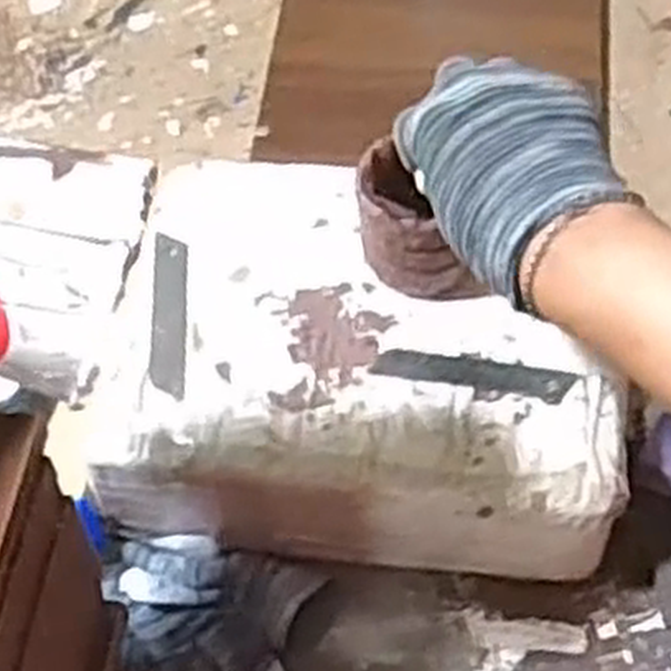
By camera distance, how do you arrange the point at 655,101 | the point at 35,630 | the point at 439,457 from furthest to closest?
the point at 655,101
the point at 439,457
the point at 35,630

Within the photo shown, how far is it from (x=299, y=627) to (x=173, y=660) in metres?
0.064

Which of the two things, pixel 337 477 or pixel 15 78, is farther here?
pixel 15 78

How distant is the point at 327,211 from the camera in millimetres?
652

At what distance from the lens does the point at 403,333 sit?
1.982 ft

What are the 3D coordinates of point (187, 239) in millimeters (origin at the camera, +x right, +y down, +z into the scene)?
(-80, -52, 645)

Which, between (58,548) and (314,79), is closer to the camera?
(58,548)

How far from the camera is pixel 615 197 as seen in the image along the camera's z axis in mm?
447

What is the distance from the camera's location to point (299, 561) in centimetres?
63.2

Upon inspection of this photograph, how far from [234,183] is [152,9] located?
0.991 feet

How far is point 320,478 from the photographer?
570 millimetres

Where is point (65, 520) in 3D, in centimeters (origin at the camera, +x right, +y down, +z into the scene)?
(-9.7, 6.6, 44.0)

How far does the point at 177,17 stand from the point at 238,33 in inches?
2.00

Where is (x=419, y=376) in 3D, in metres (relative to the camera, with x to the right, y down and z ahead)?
(0.042, 0.021, 0.594)

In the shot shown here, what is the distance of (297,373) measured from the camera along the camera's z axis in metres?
0.595

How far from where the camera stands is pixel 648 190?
77.6cm

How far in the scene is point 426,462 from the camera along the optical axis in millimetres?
562

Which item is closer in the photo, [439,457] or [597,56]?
[439,457]

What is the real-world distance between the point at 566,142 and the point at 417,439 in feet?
0.559

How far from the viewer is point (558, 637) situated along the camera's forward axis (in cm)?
61.6

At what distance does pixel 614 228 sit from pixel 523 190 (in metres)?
0.046

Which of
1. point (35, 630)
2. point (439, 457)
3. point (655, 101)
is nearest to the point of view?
point (35, 630)

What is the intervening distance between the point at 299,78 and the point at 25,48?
212 mm
